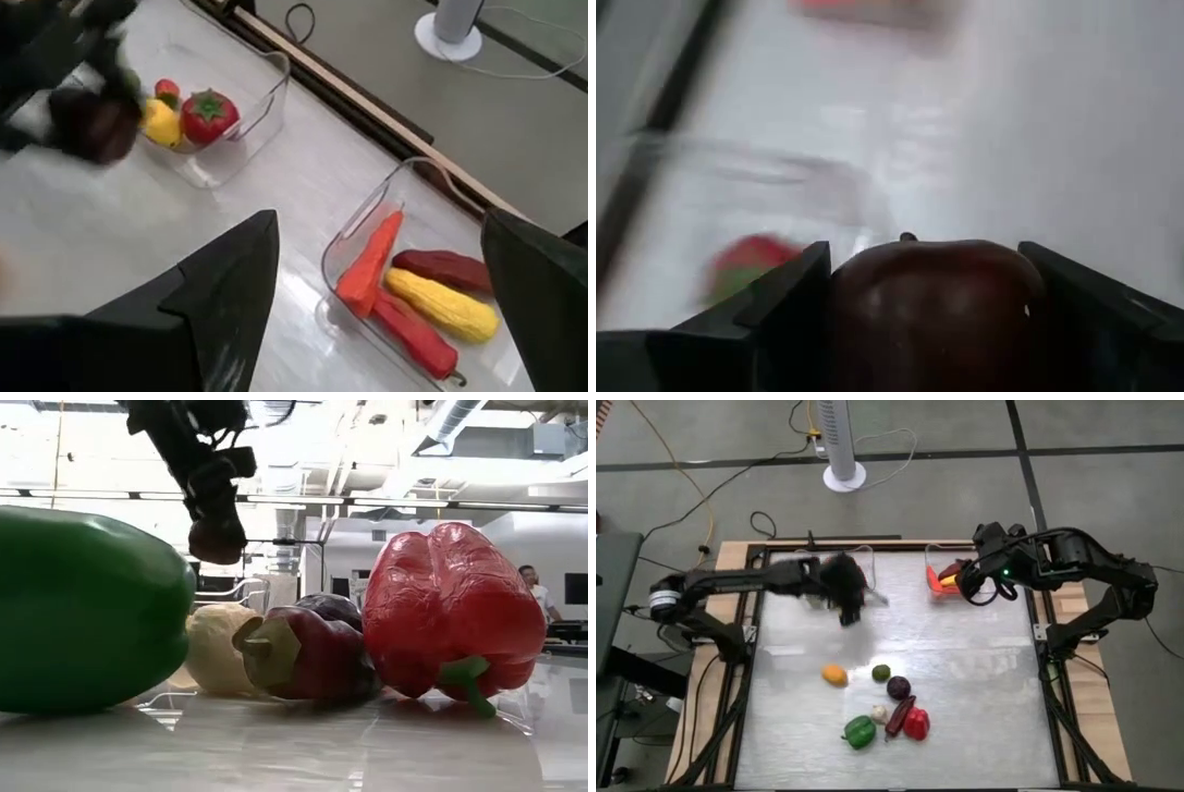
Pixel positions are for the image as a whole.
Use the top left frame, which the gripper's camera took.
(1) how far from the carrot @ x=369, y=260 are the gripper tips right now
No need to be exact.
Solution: 342 mm
